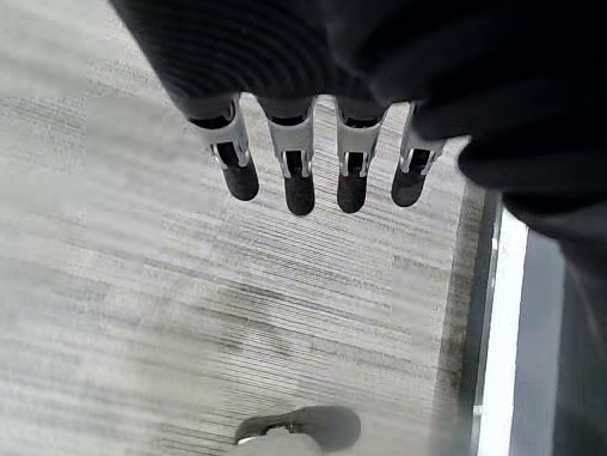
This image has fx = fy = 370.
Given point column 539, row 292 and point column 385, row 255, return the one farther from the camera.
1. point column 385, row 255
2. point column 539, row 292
1
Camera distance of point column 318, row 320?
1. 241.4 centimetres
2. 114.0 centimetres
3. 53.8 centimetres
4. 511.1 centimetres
3
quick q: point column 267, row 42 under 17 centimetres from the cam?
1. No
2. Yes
2
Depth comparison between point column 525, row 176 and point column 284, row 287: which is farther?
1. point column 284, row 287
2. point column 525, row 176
1
